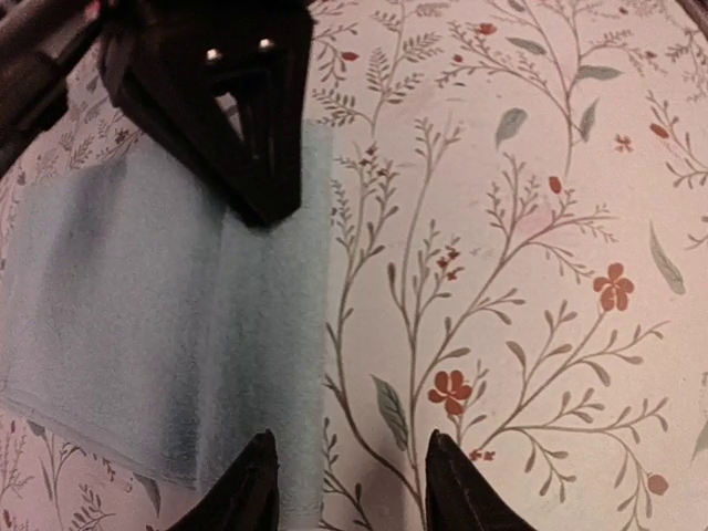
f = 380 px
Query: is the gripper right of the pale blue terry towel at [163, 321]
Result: yes
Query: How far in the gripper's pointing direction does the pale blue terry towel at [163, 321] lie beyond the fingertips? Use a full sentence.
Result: Measured along the approach axis, the fingertips are short of the pale blue terry towel at [163, 321] by 6.5 centimetres.
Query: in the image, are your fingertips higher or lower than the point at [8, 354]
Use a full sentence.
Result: In the image, the fingertips appear lower than the point at [8, 354].
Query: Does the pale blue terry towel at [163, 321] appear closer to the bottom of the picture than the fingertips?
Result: No.
